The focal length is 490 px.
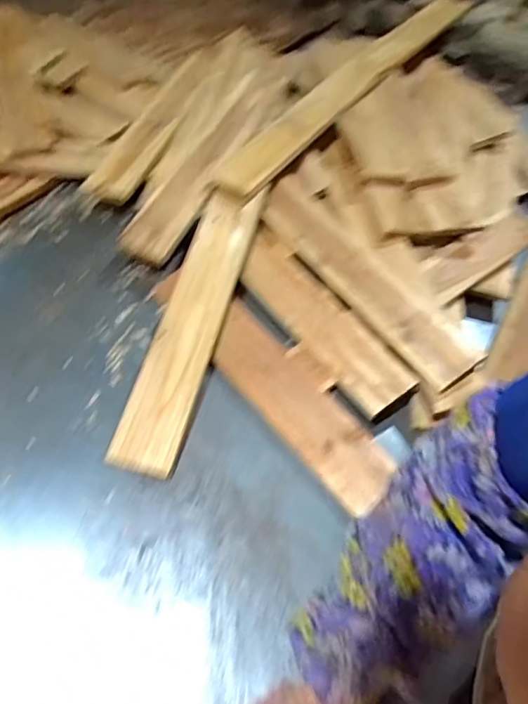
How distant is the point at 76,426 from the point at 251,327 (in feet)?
0.858

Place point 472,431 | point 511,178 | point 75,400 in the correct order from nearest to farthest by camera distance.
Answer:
point 472,431, point 75,400, point 511,178

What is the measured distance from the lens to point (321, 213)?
0.791m

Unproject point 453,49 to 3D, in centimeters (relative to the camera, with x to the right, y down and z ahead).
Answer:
(43.7, -69.5, 112.4)

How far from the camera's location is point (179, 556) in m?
0.538

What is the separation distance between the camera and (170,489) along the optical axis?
576 mm

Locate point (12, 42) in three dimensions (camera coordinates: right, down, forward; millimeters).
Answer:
(-489, -601, 949)

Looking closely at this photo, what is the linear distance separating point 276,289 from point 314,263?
0.243 ft

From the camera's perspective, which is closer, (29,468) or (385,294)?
(29,468)

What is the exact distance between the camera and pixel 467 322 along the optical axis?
774 mm

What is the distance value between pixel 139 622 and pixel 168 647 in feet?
0.128

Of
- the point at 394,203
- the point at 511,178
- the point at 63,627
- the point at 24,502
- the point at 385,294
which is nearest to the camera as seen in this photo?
the point at 63,627

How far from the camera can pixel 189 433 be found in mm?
608

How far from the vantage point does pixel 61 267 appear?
718 mm

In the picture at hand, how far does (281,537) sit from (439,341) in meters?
0.323

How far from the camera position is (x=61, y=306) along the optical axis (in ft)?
2.255

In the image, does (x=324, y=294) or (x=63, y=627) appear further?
(x=324, y=294)

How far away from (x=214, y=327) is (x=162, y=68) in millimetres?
776

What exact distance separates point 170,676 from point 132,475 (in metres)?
0.209

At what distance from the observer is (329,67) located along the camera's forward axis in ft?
3.639

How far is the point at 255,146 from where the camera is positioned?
0.858 m

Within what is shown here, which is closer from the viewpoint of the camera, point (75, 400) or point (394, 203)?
point (75, 400)

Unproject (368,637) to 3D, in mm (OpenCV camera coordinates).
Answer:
(75, 206, 352)
